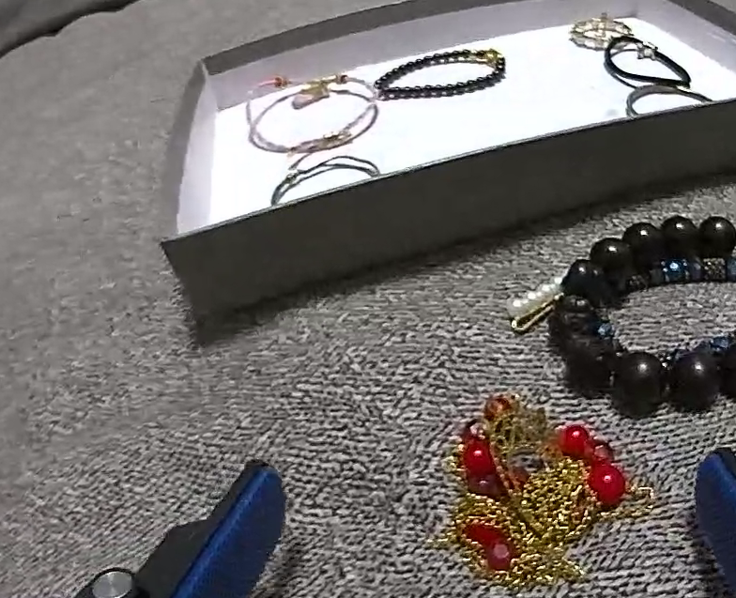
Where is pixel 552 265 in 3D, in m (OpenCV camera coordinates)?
(0.061, -0.011, 0.184)

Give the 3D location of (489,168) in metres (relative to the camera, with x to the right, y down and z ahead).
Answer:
(0.038, -0.042, 0.178)

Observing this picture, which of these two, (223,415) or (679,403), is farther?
(223,415)

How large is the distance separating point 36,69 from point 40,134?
0.224 m

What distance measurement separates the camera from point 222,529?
9.3 centimetres

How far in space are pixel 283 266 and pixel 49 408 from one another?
10.2cm

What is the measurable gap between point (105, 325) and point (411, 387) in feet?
0.416

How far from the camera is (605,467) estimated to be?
122 mm

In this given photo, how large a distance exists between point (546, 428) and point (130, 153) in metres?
0.280

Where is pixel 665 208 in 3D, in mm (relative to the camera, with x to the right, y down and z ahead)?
(109, -35, 193)

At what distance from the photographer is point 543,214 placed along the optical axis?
196 millimetres

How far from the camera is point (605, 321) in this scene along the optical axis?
161mm

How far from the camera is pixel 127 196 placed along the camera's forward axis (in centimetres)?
27.6

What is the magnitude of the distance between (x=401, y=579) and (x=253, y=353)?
9.0cm

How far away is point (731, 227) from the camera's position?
166mm

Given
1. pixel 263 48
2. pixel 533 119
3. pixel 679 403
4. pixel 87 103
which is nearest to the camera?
pixel 679 403

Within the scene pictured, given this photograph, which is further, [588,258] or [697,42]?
[697,42]

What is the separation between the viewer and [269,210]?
17.4 centimetres

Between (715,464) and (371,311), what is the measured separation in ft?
0.378

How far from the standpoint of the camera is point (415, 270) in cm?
19.6

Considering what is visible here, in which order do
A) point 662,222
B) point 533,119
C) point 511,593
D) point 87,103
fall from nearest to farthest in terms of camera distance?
point 511,593, point 662,222, point 533,119, point 87,103

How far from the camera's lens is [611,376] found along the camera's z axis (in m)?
0.141

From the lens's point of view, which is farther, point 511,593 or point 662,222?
point 662,222
